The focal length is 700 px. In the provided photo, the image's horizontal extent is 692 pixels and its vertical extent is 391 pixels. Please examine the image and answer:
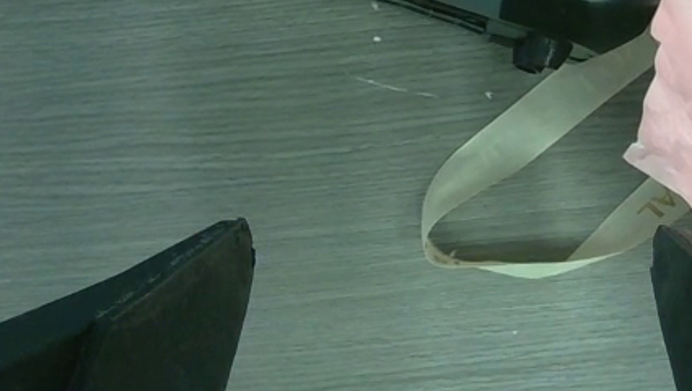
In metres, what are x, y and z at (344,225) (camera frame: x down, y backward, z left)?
(0.013, -0.325, -0.001)

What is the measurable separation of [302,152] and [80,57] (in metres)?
0.110

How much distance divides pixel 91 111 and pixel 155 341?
25.3 centimetres

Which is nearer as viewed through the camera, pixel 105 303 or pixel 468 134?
pixel 105 303

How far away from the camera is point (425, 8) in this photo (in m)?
0.249

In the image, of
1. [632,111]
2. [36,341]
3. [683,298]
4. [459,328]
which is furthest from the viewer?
[459,328]

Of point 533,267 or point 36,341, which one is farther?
point 533,267

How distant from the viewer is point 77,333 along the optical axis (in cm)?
9.4

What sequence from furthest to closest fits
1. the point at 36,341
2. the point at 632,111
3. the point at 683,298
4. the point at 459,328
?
the point at 459,328
the point at 632,111
the point at 683,298
the point at 36,341

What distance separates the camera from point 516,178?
1.016 ft

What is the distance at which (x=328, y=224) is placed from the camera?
0.327 metres

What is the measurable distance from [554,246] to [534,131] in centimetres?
5.3

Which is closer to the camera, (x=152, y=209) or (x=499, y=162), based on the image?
(x=499, y=162)

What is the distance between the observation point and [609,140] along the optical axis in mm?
301

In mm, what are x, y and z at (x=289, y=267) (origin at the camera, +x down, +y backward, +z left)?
(32, -331, 24)

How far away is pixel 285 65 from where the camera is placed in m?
0.323

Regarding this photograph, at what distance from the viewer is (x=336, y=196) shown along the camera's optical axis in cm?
32.5

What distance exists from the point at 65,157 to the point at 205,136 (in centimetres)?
6.5

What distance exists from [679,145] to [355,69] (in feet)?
0.566

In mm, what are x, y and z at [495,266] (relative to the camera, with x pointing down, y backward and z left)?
(32, -311, -68)

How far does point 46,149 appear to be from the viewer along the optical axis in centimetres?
34.6

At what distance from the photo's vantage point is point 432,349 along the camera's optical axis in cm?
32.4

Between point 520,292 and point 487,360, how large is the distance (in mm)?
35
